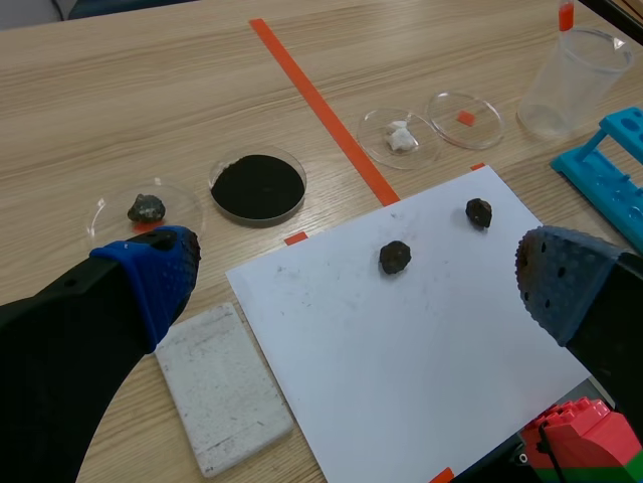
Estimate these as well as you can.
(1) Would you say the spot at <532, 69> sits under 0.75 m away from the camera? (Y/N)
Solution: Y
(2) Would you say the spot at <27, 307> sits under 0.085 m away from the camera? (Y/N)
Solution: Y
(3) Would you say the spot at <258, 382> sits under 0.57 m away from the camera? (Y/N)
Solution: Y
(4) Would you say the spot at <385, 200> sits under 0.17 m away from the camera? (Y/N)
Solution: N
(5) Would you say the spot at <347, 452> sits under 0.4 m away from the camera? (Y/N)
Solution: Y
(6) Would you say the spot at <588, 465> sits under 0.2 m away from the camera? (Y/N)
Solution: N
